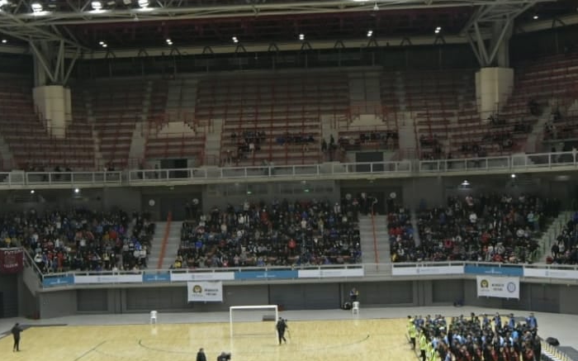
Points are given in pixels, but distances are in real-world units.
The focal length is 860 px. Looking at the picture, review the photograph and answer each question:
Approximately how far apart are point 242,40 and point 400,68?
36.8 ft

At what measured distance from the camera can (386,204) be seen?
53.3 meters

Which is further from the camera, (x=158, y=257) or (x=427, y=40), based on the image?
(x=427, y=40)

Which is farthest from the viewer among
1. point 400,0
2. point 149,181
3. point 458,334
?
point 149,181

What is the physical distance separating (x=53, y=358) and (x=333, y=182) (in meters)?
24.0

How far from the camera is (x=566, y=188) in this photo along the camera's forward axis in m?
50.0

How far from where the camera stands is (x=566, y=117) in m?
51.7

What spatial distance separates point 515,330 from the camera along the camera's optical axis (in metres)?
30.3

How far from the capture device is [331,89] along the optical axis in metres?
59.8

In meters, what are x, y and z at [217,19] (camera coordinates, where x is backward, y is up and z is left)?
(-52.45, 9.71, 4.32)

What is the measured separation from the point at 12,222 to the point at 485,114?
2980 cm

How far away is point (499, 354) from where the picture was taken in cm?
2838

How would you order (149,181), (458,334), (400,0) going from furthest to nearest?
1. (149,181)
2. (400,0)
3. (458,334)

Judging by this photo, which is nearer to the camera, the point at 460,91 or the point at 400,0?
the point at 400,0

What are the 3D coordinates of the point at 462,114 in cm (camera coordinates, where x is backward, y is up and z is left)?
(-5636, 426, -1127)

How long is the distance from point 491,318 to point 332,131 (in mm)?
21405

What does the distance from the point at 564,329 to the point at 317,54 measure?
30243 millimetres

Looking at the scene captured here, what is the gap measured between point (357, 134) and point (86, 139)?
17.9 meters

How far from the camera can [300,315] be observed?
44588 mm

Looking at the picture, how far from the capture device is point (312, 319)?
42973 millimetres

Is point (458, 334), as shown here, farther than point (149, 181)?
No

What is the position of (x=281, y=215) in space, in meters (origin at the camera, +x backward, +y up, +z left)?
(-52.14, -2.12, 0.48)

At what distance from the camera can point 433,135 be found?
55392mm
